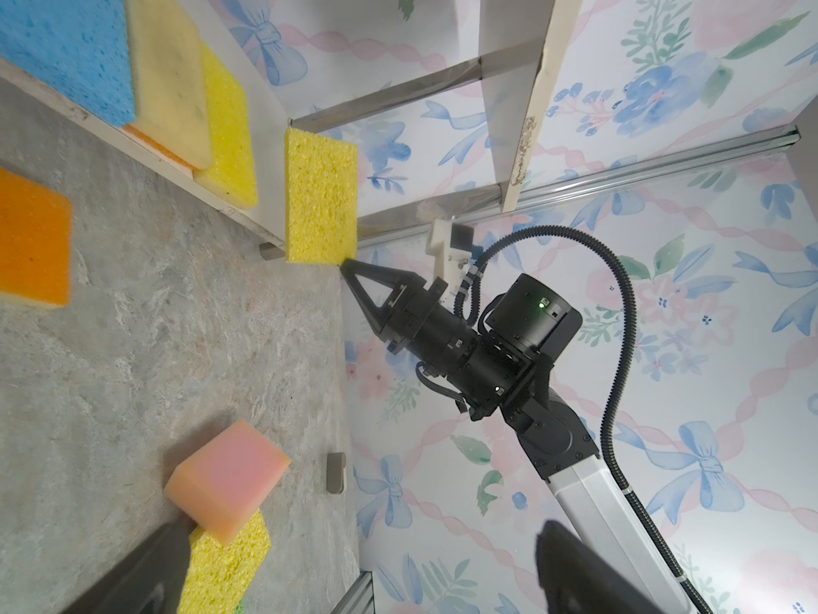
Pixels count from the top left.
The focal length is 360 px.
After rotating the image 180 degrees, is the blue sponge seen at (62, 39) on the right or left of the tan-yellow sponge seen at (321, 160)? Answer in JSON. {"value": "right"}
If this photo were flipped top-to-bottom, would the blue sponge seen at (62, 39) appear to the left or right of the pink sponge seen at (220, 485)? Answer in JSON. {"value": "left"}
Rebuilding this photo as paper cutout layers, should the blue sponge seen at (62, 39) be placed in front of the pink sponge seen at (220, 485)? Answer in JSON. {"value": "yes"}
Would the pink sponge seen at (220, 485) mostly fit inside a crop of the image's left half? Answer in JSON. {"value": "yes"}
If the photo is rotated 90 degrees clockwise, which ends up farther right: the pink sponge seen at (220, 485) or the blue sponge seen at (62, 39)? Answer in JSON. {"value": "the blue sponge"}
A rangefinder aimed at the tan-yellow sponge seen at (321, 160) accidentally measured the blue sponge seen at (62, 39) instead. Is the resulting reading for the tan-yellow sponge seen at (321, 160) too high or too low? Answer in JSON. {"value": "too low"}
